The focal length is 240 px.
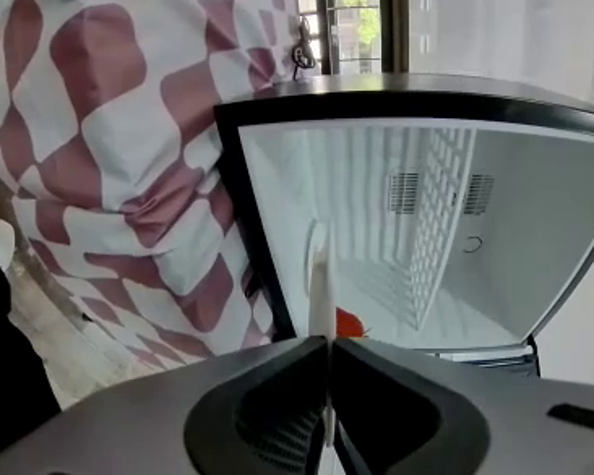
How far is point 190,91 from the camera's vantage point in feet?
0.663

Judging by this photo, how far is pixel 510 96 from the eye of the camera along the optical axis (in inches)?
5.22

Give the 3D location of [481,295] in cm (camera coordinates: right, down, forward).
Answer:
(36.4, 12.4, 40.5)

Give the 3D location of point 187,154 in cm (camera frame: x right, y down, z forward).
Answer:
(-9.9, -7.3, 20.6)

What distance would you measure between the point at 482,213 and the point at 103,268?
0.605m

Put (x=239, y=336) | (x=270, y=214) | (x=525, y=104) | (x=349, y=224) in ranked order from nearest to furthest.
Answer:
(x=525, y=104) → (x=270, y=214) → (x=239, y=336) → (x=349, y=224)

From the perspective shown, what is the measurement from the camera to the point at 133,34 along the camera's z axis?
0.131 m

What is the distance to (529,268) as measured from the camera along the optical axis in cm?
29.8

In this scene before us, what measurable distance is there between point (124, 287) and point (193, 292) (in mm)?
103

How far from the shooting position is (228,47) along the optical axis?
24.1 cm

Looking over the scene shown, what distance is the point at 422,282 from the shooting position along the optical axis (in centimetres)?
37.8

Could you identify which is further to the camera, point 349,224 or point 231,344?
point 349,224

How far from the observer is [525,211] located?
0.303 m

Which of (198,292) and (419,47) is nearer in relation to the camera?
(198,292)

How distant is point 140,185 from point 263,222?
13.5 centimetres

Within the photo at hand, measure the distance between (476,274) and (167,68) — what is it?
60.6 cm

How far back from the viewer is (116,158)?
0.151 metres

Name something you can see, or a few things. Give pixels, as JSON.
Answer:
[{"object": "strawberry", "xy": [349, 325]}, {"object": "plate", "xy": [318, 287]}]
